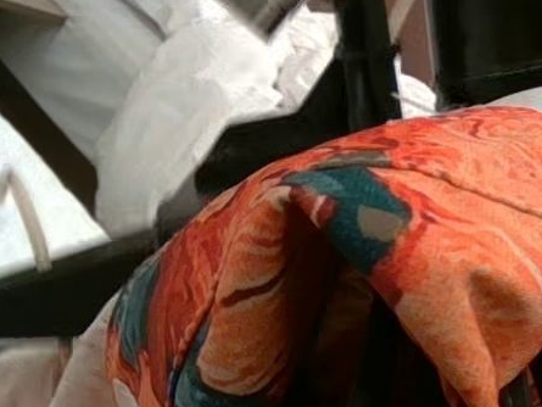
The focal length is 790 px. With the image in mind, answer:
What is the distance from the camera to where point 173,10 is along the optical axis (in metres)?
1.559

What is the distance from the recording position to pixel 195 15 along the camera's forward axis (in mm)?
1534

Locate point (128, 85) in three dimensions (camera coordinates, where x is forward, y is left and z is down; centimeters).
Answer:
(154.8, 25.3, -21.1)

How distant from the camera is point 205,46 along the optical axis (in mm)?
1454

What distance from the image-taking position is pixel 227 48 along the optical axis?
57.09 inches

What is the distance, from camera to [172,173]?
4.295ft

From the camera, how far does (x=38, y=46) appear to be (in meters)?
1.715

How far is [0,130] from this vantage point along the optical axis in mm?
970

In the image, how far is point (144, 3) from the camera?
5.265 feet

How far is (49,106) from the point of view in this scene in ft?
5.532
